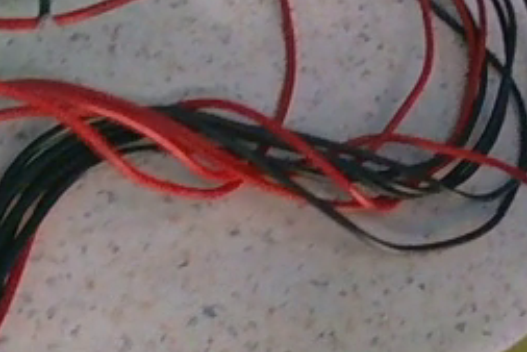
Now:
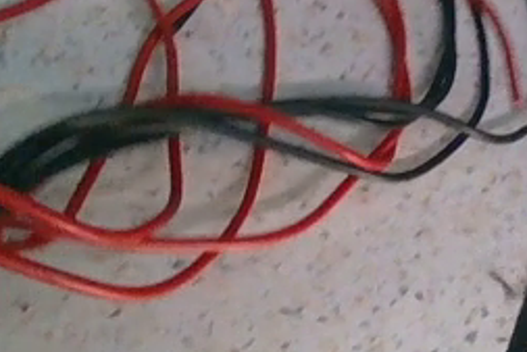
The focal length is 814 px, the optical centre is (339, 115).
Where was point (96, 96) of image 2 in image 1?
[184, 89]
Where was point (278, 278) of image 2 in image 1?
[311, 255]
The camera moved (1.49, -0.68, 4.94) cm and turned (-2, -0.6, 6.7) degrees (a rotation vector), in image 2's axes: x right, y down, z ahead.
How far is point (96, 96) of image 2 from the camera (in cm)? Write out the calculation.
Same point in image 1: (184, 89)
Lens distortion: small
With the camera's turn undone = (184, 89) rotated by (2, 0.6, -6.7) degrees = (189, 78)
Shift in x = 189 - 96 = 93 px
Pixels from centre = 189 - 339 = -150 px
Depth = (focal length * move right - pixels from centre * move ahead) / shift = (814 * 1.49 - (-150) * 4.94) / 93 = (1212.86 - (-741)) / 93 = 1953.86 / 93 = 21.0 cm
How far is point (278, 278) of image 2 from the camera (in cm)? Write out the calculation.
Same point in image 1: (311, 255)
Lens distortion: small
With the camera's turn undone = (311, 255) rotated by (2, 0.6, -6.7) degrees = (334, 228)
Shift in x = 334 - 278 = 56 px
Pixels from centre = 334 - 339 = -5 px
Depth = (focal length * move right - pixels from centre * move ahead) / shift = (814 * 1.49 - (-5) * 4.94) / 56 = (1212.86 - (-24.7)) / 56 = 1237.56 / 56 = 22.1 cm
